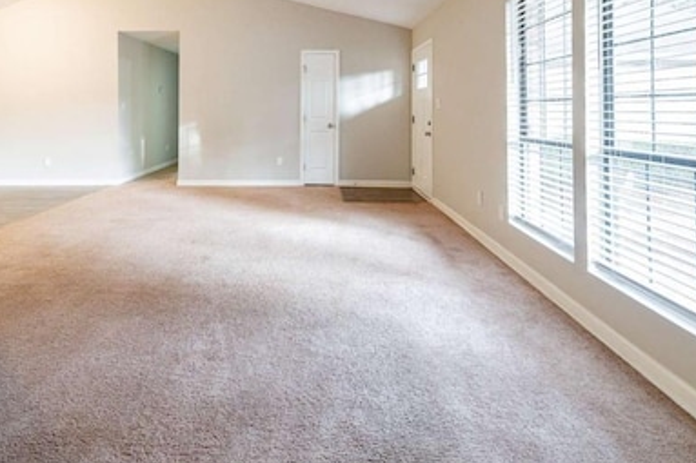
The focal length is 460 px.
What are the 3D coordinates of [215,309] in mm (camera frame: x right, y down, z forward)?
(-705, 394, 2394)

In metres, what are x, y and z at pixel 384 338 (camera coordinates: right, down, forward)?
(0.15, 0.47, 2.16)

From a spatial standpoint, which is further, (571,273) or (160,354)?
(571,273)

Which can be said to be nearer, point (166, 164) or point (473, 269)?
point (473, 269)

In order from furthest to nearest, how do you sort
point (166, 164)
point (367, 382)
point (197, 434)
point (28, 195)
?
point (166, 164), point (28, 195), point (367, 382), point (197, 434)

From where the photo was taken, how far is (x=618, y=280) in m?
2.17

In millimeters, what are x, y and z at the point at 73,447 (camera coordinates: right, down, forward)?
(-810, 624, 1353)

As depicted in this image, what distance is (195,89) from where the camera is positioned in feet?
20.6

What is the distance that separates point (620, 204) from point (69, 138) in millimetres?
6884

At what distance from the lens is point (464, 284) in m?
2.88

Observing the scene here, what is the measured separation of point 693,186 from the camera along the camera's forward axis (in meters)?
1.71

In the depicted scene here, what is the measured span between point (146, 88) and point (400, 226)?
541 cm

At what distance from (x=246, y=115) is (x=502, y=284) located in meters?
4.75

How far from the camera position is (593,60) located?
2222 mm

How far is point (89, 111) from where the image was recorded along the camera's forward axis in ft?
20.5

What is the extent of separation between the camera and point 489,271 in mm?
3130

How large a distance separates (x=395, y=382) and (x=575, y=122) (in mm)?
1599

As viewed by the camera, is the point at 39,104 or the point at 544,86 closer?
the point at 544,86

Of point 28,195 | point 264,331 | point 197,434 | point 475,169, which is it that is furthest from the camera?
point 28,195

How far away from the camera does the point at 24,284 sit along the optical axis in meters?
2.63

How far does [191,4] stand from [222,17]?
0.48m

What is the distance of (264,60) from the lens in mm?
6305

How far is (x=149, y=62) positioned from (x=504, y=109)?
21.0ft
